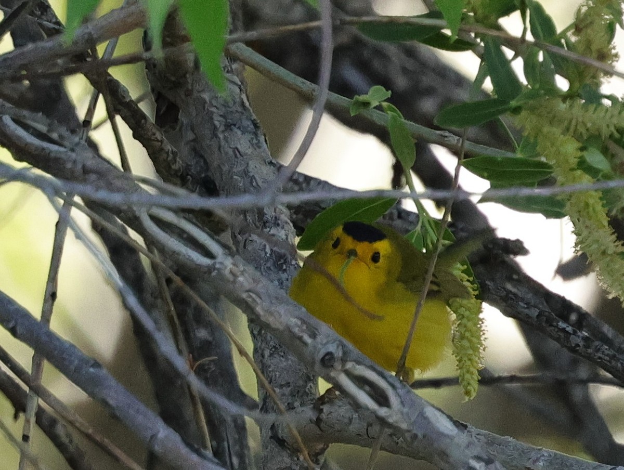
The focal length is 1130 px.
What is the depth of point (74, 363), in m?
0.348
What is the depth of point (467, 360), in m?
0.403
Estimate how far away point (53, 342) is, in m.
0.350
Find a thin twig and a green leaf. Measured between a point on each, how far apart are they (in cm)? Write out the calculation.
Thin twig: at (214, 318), depth ≈ 36.0 cm
Green leaf: at (343, 216), depth ≈ 43.5 cm
Difference across the image ≈ 5.5 cm
Depth difference = 43.5 - 36.0 = 7.5 cm
Straight-line distance = √(difference across the image² + depth difference²) = √(5.5² + 7.5²) = 9.3 cm
